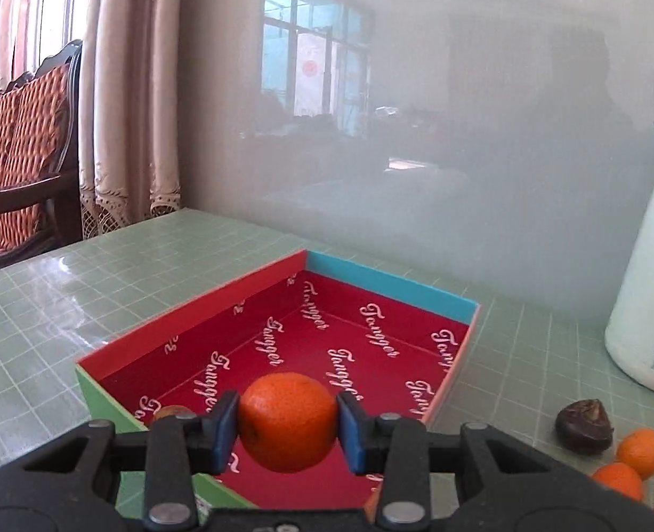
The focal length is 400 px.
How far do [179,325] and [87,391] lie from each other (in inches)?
3.21

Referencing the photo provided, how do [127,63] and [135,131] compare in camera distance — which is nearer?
[127,63]

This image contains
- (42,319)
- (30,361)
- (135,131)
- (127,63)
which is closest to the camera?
(30,361)

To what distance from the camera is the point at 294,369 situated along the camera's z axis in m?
0.285

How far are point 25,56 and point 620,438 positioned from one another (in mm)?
2228

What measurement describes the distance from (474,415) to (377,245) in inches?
12.97

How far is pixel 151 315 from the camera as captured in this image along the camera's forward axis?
0.336 meters

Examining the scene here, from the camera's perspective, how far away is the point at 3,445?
164mm

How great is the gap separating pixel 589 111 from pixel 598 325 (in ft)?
0.828

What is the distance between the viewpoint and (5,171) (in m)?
0.892

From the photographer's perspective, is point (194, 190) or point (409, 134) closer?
point (409, 134)

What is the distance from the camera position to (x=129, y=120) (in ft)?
2.044

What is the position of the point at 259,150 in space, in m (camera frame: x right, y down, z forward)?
(-0.105, -0.188, 0.619)

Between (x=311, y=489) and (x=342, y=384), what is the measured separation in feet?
0.310

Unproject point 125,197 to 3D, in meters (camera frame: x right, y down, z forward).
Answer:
(-0.365, -0.133, 0.657)

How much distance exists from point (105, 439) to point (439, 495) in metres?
0.186

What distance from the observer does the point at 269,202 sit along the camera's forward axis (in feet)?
2.079

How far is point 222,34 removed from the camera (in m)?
0.592

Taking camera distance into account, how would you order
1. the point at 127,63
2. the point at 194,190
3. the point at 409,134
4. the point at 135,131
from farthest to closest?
the point at 194,190 > the point at 135,131 > the point at 127,63 > the point at 409,134

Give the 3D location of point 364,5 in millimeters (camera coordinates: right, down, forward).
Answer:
(59, -362, 463)

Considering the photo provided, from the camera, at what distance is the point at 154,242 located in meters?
0.508

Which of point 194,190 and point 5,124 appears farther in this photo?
point 5,124

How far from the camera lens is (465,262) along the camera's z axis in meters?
0.495
